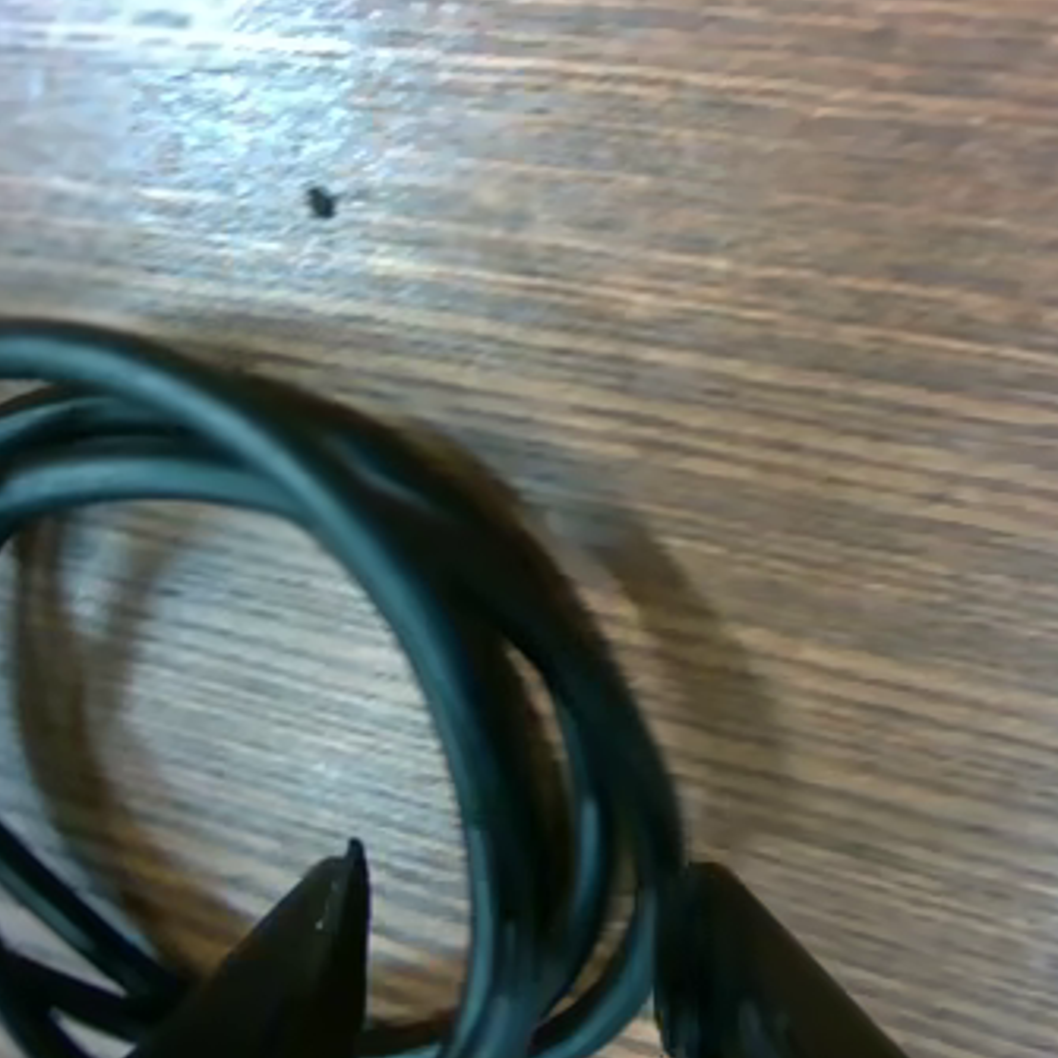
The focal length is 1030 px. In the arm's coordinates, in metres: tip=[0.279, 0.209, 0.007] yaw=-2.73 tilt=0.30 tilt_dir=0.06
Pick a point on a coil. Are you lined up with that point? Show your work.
Coil: pixel (162, 604)
Spot straight below the gripper: (541, 874)
Error right in the picture ≈ -0.051 m
Error up in the picture ≈ 0.017 m
Picture right, in the arm's axes = (cos(yaw), sin(yaw)) = (cos(-2.73), sin(-2.73)) = (-0.916, -0.400)
Picture up, in the arm's axes = (-sin(yaw), cos(yaw)) = (0.400, -0.916)
Move = error right · picture right + error up · picture up = -0.051 · (-0.916, -0.400) + 0.017 · (0.400, -0.916) = (0.054, 0.005) m
New position = tip + move = (0.279, 0.209) + (0.054, 0.005) = (0.333, 0.214) m
Distance to move = √(0.054² + 0.005²) = 0.054 m
Lined up (within 0.02 m)? 0.054 ≥ 0.02, so no
